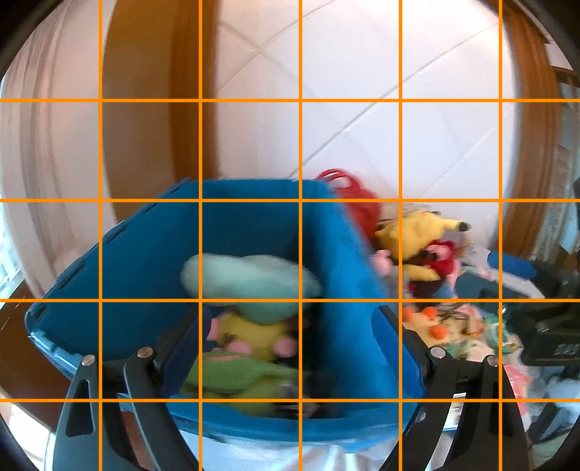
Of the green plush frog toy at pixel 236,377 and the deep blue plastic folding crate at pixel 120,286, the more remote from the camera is the deep blue plastic folding crate.
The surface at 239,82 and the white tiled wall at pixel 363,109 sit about 43.4 cm from each other.
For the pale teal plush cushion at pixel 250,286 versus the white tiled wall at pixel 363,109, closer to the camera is the pale teal plush cushion.
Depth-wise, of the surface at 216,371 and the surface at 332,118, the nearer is the surface at 216,371.
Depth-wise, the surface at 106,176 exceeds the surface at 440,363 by 50.1 cm.
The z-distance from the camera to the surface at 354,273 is 25.6 cm.
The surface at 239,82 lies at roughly 58.8 cm from the camera.
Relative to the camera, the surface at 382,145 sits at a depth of 71.4 cm.
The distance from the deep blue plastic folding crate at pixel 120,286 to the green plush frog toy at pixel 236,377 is 24.3 cm.
